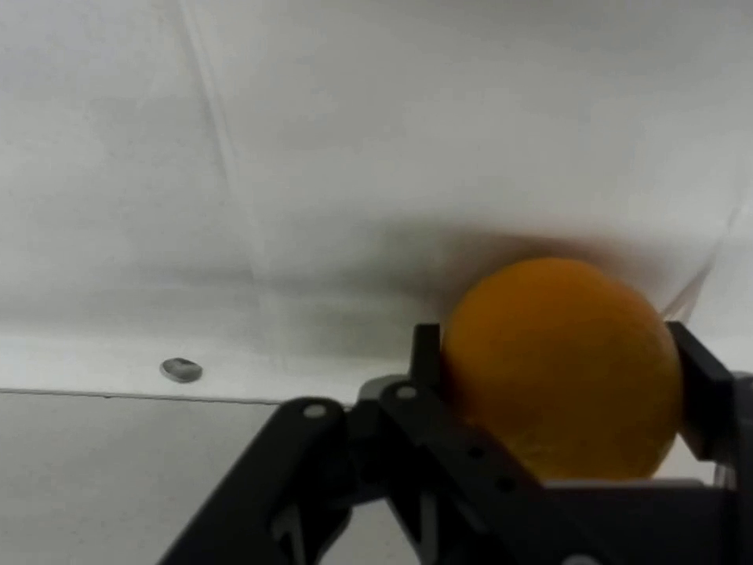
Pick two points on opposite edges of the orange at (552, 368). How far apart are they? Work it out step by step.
Physical span ≈ 5.6 cm
Edge pixels: (448, 370), (679, 367)
Span in pixels = sqrt((679 - 448)^2 + (370 - 367)^2) = 231 px
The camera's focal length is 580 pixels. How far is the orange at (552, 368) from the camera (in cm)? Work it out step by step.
Depth = focal length * physical span / span in pixels = 580 * 5.6 / 231 = 14.1 cm
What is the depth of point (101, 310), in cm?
16.6
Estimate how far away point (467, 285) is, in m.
0.166
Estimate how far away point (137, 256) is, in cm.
15.3
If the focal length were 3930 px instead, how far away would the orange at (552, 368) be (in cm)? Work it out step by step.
Depth = focal length * physical span / span in pixels = 3930 * 5.6 / 231 = 95.3 cm
